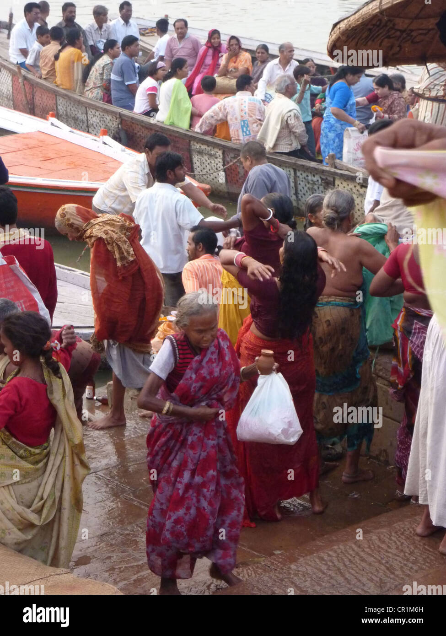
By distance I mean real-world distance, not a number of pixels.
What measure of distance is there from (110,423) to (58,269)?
2.98 m

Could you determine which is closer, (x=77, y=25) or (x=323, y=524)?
(x=323, y=524)

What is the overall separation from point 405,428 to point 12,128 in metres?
10.8

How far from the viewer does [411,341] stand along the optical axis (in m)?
3.99

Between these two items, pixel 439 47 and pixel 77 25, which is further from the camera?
pixel 77 25

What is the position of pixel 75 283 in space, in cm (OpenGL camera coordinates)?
(-150, 35, -793)

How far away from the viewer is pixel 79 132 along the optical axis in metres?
12.7

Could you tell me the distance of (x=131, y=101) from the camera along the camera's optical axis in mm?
13586

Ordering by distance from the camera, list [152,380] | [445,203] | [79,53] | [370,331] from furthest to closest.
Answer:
[79,53], [370,331], [152,380], [445,203]

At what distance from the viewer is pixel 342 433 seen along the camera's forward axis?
462cm

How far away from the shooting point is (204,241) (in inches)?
195

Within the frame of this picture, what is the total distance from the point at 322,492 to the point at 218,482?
1.35 m

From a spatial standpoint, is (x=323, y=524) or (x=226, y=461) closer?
(x=226, y=461)

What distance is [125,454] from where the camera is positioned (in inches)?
200

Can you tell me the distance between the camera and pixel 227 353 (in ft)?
11.3

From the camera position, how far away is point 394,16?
3.21 metres

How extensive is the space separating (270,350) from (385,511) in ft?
3.95

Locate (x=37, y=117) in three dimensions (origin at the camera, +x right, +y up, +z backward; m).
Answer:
(-3.54, 3.83, -14.97)

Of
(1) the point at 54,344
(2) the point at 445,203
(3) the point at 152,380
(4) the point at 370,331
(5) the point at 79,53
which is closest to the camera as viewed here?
(2) the point at 445,203

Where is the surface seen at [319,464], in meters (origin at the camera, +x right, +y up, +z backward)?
(0.54, -0.82, -4.38)

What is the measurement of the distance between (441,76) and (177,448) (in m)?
2.10

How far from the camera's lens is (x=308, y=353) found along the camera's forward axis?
4.18m

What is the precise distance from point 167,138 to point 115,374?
1877 mm
